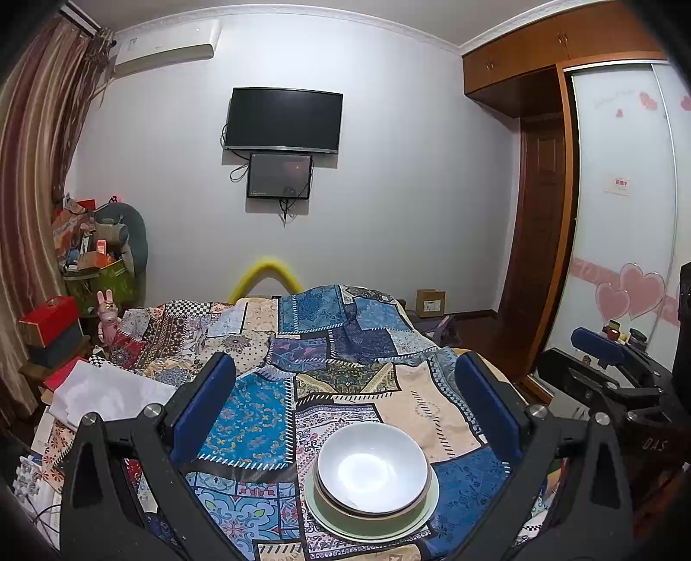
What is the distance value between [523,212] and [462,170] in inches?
28.50

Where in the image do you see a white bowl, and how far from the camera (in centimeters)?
(374, 466), 31.1 centimeters

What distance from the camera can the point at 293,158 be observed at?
1.512 meters

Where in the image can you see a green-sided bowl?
(346,512)

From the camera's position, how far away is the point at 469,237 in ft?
6.857

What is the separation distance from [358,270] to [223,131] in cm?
136.3

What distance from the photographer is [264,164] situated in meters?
1.481

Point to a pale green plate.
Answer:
[426, 516]

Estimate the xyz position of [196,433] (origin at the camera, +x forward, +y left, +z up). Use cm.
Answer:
(7.5, 5.6, -5.8)

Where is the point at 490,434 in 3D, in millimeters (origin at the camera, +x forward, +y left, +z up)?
(80, -57, -61)

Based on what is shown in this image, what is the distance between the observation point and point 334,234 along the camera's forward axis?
1.792m

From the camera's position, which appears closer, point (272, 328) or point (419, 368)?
point (419, 368)

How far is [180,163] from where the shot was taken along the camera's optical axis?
138.1 centimetres

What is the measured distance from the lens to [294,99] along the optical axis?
1.395m

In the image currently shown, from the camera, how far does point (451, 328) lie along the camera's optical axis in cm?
181.2

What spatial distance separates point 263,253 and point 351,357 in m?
1.207

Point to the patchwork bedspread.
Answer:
(259,414)

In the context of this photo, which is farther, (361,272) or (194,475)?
(361,272)

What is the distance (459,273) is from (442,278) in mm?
189

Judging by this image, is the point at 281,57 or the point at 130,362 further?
the point at 281,57

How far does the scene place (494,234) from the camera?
2161 millimetres
